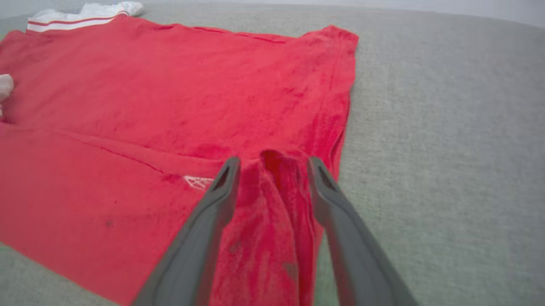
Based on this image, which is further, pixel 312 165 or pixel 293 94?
pixel 293 94

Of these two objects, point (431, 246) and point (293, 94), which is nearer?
point (431, 246)

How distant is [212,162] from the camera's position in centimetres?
13.6

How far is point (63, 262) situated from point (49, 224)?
30mm

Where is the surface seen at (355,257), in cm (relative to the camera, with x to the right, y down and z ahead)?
(2.6, 3.3, 6.3)

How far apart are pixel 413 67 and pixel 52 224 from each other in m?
0.290

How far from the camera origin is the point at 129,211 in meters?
0.123

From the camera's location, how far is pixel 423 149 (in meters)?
0.134

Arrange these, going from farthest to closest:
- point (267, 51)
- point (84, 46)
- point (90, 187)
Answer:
1. point (84, 46)
2. point (267, 51)
3. point (90, 187)

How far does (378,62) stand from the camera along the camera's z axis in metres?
0.183

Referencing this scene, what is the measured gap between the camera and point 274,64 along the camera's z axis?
0.609ft

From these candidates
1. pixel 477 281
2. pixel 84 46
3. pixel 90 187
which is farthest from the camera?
pixel 84 46

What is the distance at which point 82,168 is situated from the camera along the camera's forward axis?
0.142 meters

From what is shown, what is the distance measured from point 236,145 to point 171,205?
54 millimetres

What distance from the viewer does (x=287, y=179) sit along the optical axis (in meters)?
0.125

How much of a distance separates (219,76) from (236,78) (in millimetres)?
17

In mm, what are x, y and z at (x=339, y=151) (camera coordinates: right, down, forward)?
(44, 1, 135)

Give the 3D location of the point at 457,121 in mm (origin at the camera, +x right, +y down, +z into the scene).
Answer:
(132, -21, 144)

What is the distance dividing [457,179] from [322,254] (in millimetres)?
94

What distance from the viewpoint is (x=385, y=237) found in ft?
0.358

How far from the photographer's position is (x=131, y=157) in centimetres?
14.3

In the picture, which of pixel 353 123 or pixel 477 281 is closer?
pixel 477 281

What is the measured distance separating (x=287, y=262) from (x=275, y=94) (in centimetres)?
11.7
